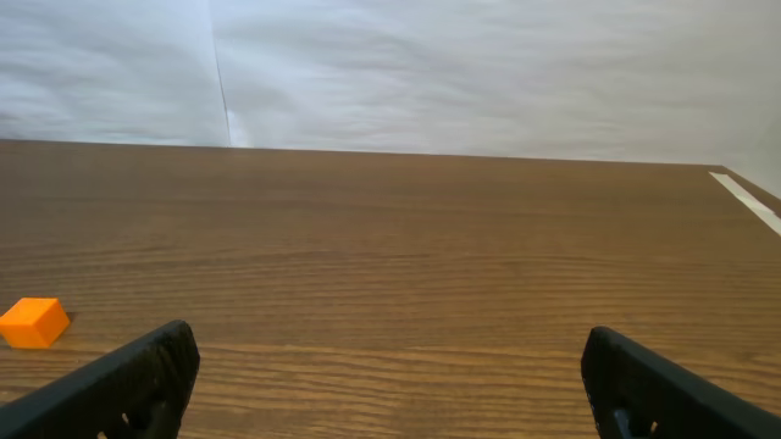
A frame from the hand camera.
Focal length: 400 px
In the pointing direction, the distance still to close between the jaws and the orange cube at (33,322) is 140 mm.
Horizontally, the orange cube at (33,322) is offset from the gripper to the left.
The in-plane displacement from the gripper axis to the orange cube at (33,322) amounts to 259 mm to the left and 125 mm down.
